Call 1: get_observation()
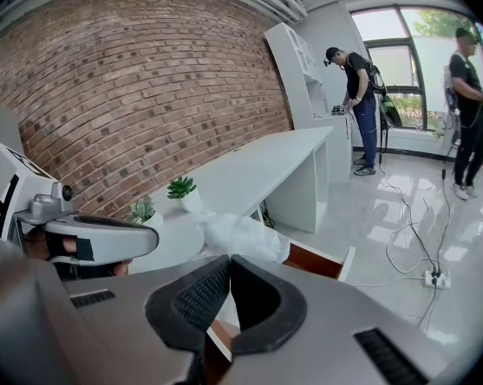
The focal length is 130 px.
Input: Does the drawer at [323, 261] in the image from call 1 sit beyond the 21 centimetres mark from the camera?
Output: yes
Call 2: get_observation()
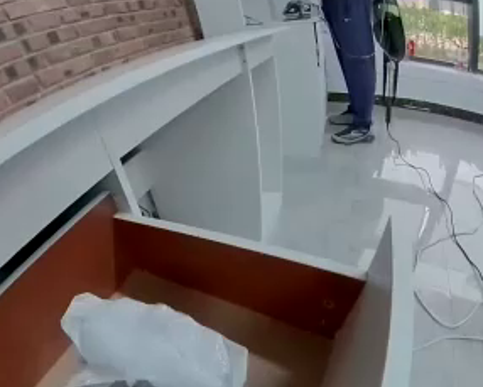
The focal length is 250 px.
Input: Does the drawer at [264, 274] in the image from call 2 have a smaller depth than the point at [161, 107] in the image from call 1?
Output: yes
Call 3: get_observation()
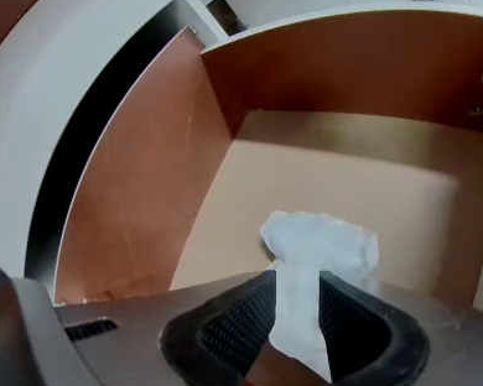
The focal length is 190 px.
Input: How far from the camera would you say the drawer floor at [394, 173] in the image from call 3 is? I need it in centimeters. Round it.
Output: 12 centimetres
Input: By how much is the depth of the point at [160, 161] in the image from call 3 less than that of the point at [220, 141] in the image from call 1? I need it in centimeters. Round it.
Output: 70 centimetres
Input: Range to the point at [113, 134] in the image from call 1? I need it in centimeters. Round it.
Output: 45 centimetres
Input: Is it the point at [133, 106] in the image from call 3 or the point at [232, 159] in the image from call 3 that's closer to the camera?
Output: the point at [133, 106] in the image from call 3
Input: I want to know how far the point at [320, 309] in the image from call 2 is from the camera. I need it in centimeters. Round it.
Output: 25 centimetres
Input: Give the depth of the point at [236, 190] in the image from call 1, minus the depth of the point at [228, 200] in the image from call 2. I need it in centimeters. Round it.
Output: -59 centimetres
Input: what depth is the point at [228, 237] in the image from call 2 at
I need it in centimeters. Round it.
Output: 25 centimetres
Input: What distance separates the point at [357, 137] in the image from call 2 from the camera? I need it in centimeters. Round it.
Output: 190 centimetres
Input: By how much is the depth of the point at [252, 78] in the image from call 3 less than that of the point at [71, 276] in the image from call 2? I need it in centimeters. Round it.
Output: 5 centimetres
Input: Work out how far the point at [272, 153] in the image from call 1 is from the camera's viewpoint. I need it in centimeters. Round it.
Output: 59 centimetres
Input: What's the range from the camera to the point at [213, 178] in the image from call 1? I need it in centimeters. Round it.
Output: 50 centimetres
